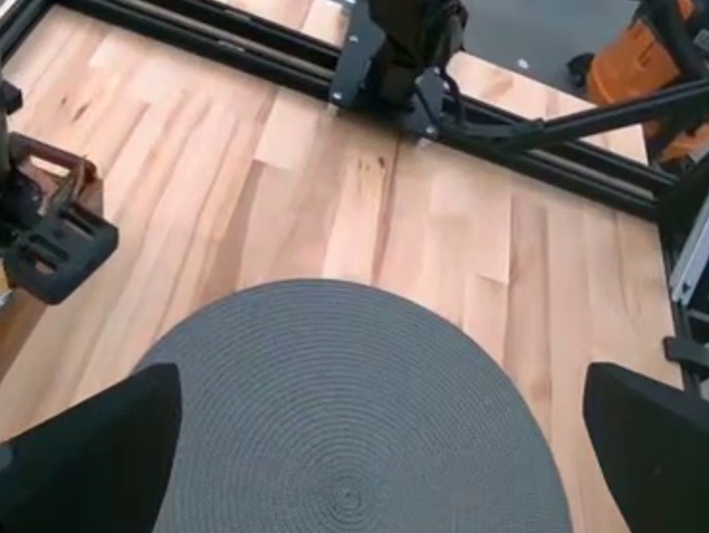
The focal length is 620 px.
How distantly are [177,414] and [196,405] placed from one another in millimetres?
367

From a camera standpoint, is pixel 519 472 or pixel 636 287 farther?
pixel 636 287

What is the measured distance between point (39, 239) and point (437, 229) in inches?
15.75

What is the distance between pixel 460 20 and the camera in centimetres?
63.2

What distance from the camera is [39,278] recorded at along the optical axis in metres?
0.314

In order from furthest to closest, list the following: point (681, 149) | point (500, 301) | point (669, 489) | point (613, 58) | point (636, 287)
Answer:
point (613, 58) → point (681, 149) → point (636, 287) → point (500, 301) → point (669, 489)

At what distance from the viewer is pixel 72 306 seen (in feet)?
1.531

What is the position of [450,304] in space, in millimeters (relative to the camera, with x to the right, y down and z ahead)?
(89, 36, 586)

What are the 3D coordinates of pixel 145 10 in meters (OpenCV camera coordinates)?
(-0.223, -0.271, 0.657)

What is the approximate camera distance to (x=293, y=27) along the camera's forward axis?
0.739 m

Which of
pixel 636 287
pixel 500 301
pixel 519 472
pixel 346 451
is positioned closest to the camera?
pixel 346 451

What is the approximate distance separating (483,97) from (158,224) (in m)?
0.440

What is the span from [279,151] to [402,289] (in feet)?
0.616

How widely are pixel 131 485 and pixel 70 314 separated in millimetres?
423

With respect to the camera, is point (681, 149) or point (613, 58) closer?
point (681, 149)

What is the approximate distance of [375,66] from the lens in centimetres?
66.0

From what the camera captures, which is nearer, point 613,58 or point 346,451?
point 346,451

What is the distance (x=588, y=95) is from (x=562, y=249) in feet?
6.224

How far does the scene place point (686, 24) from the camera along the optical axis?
1.957 meters

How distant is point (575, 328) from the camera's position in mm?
621

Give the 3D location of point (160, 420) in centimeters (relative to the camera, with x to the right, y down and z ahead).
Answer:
(-3.0, 2.4, 9.5)

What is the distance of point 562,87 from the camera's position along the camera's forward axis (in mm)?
2431

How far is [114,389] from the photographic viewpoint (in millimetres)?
93
